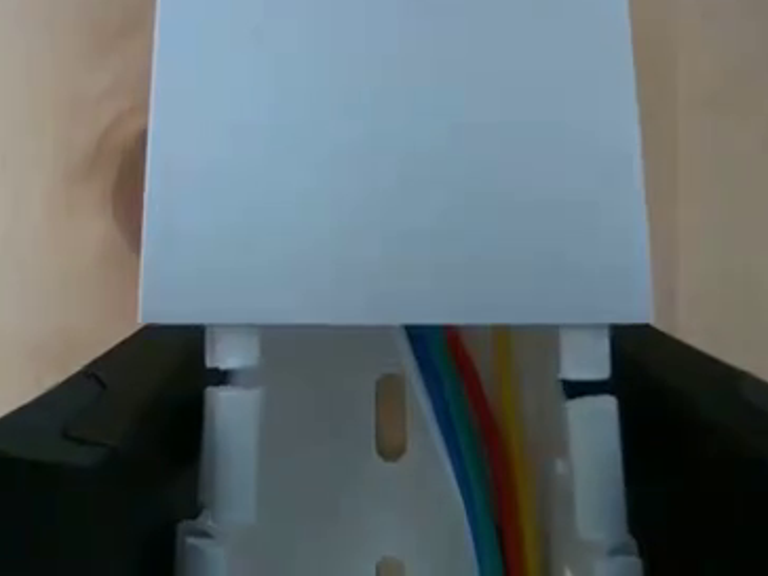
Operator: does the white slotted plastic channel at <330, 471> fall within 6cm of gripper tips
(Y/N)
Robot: Y
